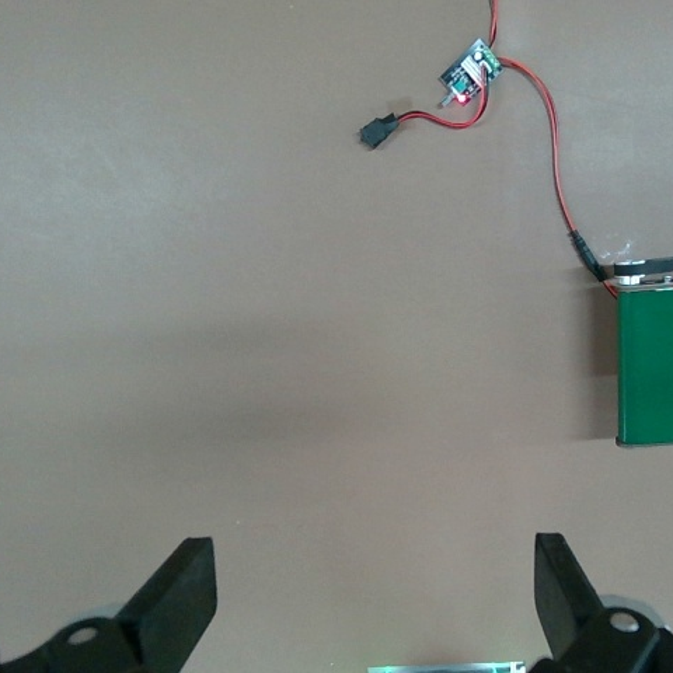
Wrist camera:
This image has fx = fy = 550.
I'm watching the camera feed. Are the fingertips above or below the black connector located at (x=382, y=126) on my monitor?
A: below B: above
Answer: A: below
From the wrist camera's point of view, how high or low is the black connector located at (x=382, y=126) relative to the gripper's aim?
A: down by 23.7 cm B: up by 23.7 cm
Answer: B: up by 23.7 cm
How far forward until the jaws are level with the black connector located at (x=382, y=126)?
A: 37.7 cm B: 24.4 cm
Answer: A: 37.7 cm
